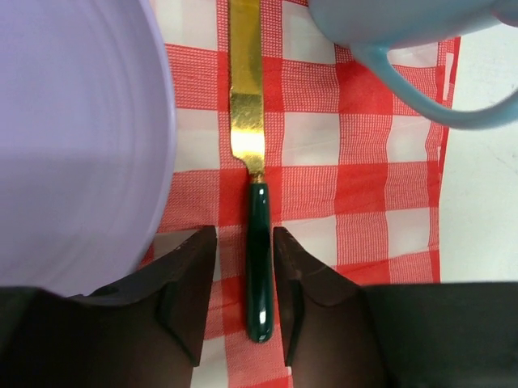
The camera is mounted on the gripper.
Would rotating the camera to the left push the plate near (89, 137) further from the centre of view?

no

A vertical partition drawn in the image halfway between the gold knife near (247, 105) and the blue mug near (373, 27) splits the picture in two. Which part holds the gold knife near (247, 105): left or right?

left

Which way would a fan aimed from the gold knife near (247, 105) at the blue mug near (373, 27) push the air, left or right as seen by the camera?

right

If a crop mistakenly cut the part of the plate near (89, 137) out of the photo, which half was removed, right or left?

left

